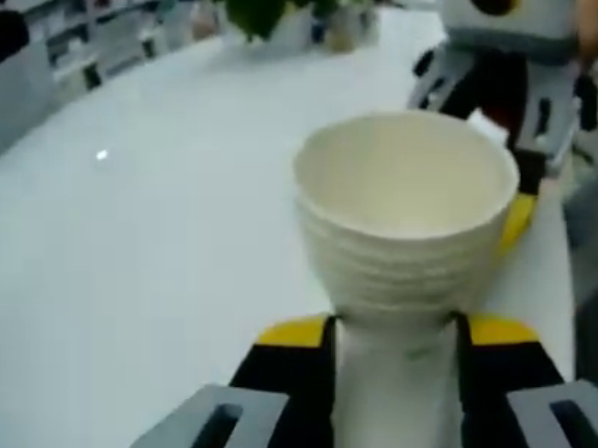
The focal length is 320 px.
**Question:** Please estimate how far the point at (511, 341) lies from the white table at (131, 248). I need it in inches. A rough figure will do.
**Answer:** approx. 11 in

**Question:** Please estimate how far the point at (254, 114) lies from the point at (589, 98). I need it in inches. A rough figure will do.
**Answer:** approx. 15 in

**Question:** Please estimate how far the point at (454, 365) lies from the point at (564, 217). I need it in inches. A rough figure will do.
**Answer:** approx. 7 in

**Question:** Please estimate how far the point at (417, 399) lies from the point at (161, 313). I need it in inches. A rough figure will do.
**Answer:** approx. 7 in

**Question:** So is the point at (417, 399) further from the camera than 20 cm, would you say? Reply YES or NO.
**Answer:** NO

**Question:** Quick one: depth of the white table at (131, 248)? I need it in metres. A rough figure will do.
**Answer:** approx. 0.25 m

